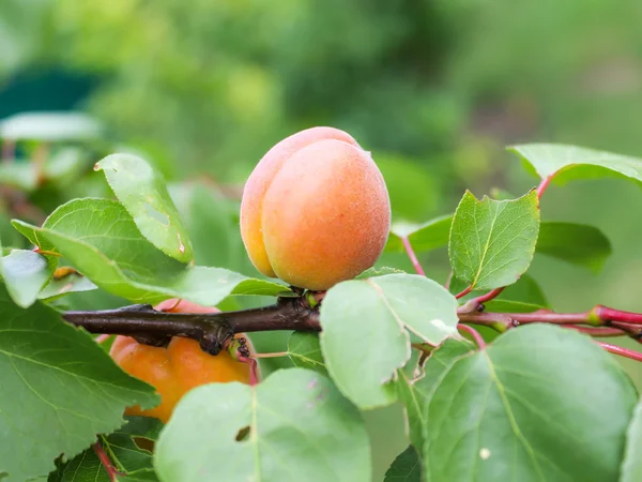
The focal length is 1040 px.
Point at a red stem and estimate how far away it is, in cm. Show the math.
Location: (598, 331)
Opposite edges: (567, 326), (625, 333)
Size in pixels = sqrt((625 - 567)**2 + (333 - 326)**2) = 58 px
Actual size ~ 1.8 cm
Distance = focal length * actual size / size in pixels = 1040 * 1.8 / 58 = 32.3 cm
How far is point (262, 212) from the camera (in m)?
0.306
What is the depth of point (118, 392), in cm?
29.4
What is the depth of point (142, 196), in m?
0.314
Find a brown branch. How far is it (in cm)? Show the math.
Location: (197, 324)
Opposite edges: (69, 321), (317, 319)
Size in pixels = sqrt((317 - 69)**2 + (321 - 319)**2) = 248 px
Actual size ~ 7.5 cm
Distance = focal length * actual size / size in pixels = 1040 * 7.5 / 248 = 31.5 cm
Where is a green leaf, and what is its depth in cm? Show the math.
Location: (133, 257)
Opposite edges: (15, 221), (285, 291)
Size in pixels = sqrt((285 - 15)**2 + (291 - 221)**2) = 279 px
Actual size ~ 8.2 cm
Distance = focal length * actual size / size in pixels = 1040 * 8.2 / 279 = 30.6 cm
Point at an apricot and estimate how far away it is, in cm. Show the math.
Location: (316, 209)
Opposite edges: (292, 284), (339, 132)
Size in pixels = sqrt((339 - 292)**2 + (284 - 132)**2) = 159 px
Actual size ~ 4.6 cm
Distance = focal length * actual size / size in pixels = 1040 * 4.6 / 159 = 30.1 cm
